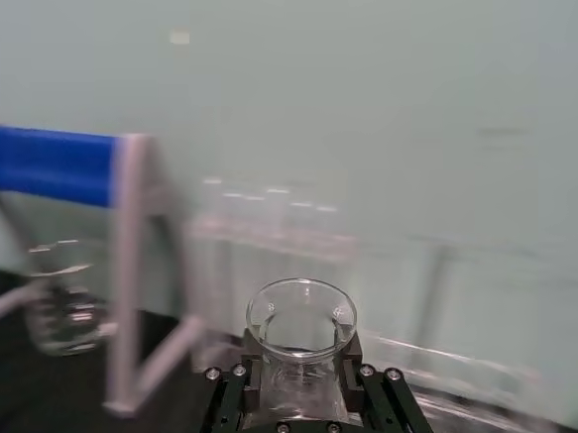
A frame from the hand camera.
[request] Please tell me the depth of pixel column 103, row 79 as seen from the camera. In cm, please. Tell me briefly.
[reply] Relative to the camera, pixel column 103, row 79 sits at a depth of 45.2 centimeters.
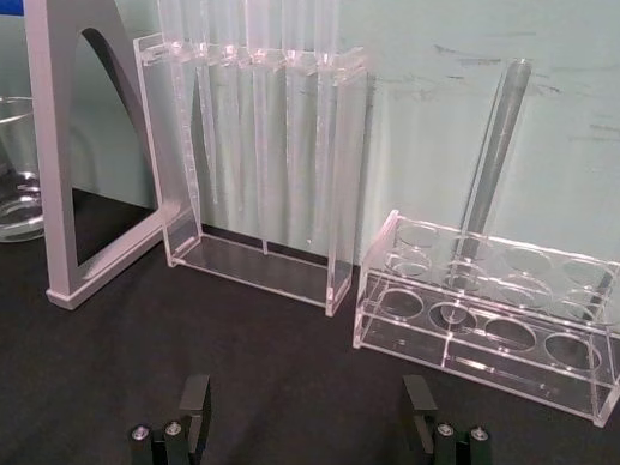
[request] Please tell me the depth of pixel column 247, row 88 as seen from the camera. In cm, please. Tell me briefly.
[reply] Relative to the camera, pixel column 247, row 88 sits at a depth of 36.9 centimeters.
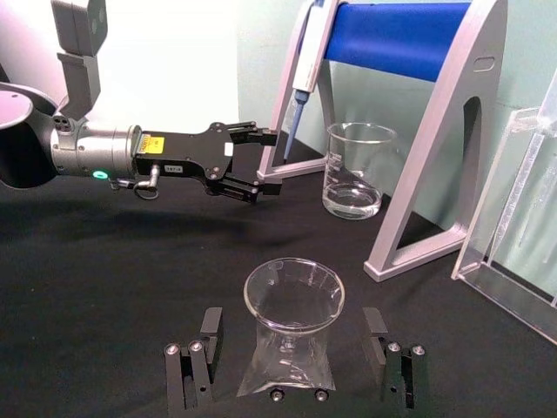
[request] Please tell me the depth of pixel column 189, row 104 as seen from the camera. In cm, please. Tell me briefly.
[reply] Relative to the camera, pixel column 189, row 104 sits at a depth of 104.5 centimeters.
